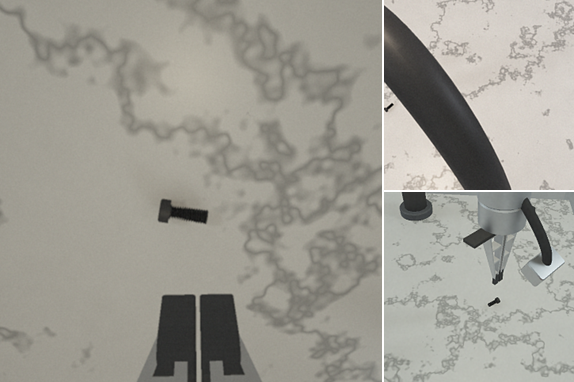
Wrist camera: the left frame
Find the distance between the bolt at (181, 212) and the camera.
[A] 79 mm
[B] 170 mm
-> B
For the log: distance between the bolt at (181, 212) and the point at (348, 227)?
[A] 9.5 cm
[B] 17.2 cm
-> A
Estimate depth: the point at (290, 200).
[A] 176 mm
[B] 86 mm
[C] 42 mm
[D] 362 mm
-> A
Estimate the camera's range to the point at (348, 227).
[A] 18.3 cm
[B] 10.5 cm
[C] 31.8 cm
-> A
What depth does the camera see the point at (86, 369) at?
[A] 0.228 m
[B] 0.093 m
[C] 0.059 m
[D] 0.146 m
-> A
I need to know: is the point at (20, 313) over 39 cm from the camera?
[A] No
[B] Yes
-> A
